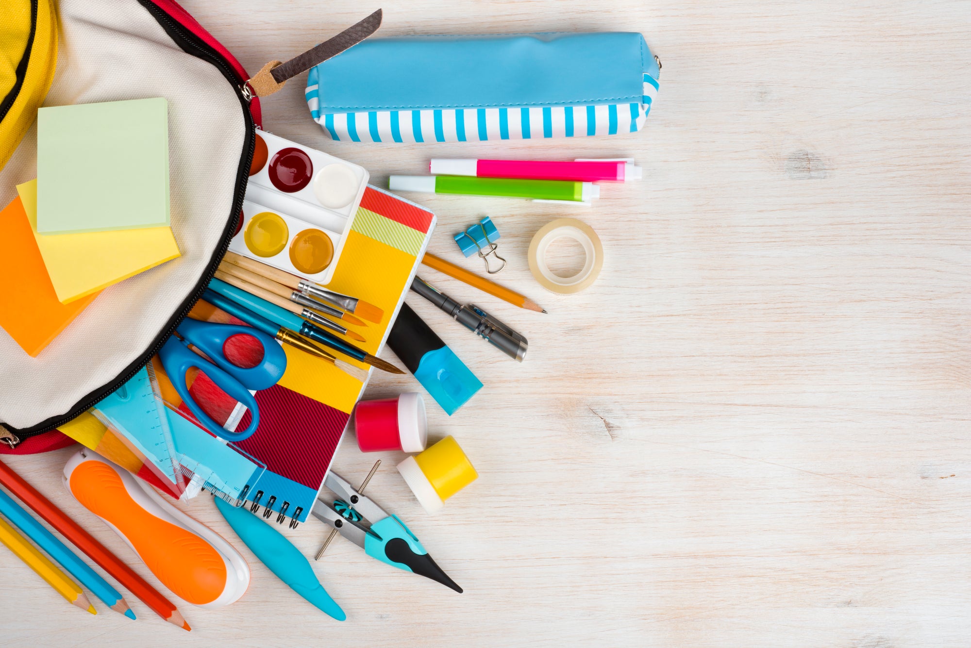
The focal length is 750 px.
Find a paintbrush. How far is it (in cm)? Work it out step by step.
Position in the image: (288, 318)
Endpoints: (212, 279), (403, 373)
Size in pixels = √((403 − 212)² + (373 − 279)²) = 213 px
Physical size ≈ 11.9 cm
Depth = focal length × physical size ÷ size in pixels = 750 × 11.9 ÷ 213 = 41.9 cm
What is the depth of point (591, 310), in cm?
46.7
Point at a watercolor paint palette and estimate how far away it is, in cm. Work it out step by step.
Position in the image: (297, 207)
Endpoints: (295, 274), (301, 145)
Size in pixels = √((301 − 295)² + (274 − 145)²) = 129 px
Physical size ≈ 7.3 cm
Depth = focal length × physical size ÷ size in pixels = 750 × 7.3 ÷ 129 = 42.4 cm
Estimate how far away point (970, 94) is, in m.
0.462
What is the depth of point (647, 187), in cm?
46.5
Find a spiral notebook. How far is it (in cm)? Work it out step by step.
Position in the image: (315, 380)
Endpoints: (251, 508), (406, 200)
Size in pixels = √((406 − 251)² + (508 − 200)²) = 345 px
Physical size ≈ 20.4 cm
Depth = focal length × physical size ÷ size in pixels = 750 × 20.4 ÷ 345 = 44.3 cm
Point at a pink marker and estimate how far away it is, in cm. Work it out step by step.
Position in the image: (543, 170)
Endpoints: (430, 166), (640, 172)
Size in pixels = √((640 − 430)² + (172 − 166)²) = 210 px
Physical size ≈ 12.8 cm
Depth = focal length × physical size ÷ size in pixels = 750 × 12.8 ÷ 210 = 45.7 cm
